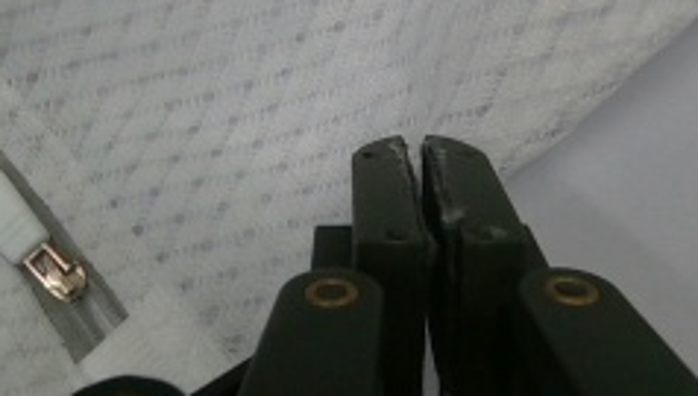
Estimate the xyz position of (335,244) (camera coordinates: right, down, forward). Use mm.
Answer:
(-2, 7, 92)

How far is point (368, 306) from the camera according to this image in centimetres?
6.9

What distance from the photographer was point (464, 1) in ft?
0.501

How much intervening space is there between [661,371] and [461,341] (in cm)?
2.8

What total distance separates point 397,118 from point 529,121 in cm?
3.1

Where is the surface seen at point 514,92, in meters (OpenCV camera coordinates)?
(0.039, -0.025, 0.147)

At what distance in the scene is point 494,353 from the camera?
8.2cm

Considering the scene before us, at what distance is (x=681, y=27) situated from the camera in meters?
0.146

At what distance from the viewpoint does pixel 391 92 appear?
157 mm

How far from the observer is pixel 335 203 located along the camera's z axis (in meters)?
0.151

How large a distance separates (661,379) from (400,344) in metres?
0.033

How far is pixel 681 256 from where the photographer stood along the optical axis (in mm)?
137

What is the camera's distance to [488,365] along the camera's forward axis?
0.082m

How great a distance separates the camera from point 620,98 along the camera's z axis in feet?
0.496

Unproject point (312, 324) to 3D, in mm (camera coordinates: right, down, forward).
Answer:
(-4, 13, 66)
